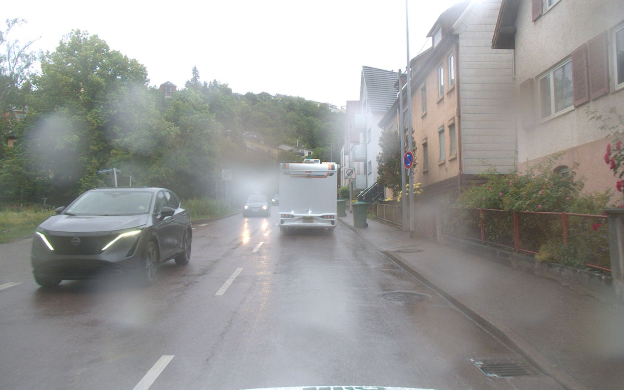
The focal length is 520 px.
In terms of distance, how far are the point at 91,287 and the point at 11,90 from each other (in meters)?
41.9

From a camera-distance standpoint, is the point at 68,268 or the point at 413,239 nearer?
the point at 68,268

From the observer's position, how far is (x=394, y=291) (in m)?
8.27

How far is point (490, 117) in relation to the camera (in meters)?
20.7

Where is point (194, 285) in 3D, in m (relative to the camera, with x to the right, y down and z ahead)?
(-2.03, 1.48, 8.67)

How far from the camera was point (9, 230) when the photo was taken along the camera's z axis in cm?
2629

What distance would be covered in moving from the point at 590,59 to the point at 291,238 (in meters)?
10.7

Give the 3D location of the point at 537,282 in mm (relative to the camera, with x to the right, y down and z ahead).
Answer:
(3415, 1343, 8129)

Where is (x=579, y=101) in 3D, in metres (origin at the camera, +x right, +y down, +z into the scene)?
(6.02, -1.97, 12.00)

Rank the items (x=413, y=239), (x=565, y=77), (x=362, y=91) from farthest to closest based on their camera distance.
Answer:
(x=362, y=91)
(x=413, y=239)
(x=565, y=77)

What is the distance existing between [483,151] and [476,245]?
9.58 meters

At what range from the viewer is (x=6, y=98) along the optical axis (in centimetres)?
4247

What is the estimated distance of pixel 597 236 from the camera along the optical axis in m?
7.60

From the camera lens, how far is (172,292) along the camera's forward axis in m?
8.06

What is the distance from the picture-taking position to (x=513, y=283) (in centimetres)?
810

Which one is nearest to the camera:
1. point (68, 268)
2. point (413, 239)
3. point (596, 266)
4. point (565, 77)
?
point (596, 266)

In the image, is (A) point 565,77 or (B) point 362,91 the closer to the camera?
(A) point 565,77

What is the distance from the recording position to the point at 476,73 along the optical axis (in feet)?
68.1

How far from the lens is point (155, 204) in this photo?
417 inches

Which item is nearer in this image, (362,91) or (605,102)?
(605,102)

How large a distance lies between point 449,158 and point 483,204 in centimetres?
1062

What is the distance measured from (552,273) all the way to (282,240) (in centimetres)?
1027

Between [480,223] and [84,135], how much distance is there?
32867 mm
